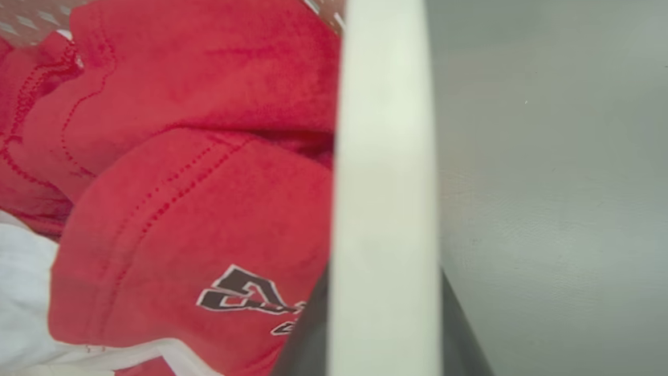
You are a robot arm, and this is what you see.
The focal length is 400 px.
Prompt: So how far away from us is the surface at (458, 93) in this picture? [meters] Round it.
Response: Roughly 0.38 m.

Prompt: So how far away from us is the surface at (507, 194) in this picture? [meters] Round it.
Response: Roughly 0.34 m.

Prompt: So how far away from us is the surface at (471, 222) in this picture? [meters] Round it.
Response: Roughly 0.35 m.

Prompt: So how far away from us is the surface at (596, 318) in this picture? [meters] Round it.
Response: Roughly 0.29 m.

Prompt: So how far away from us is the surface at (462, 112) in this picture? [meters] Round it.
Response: Roughly 0.38 m.

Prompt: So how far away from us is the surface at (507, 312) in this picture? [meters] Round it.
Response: Roughly 0.31 m.

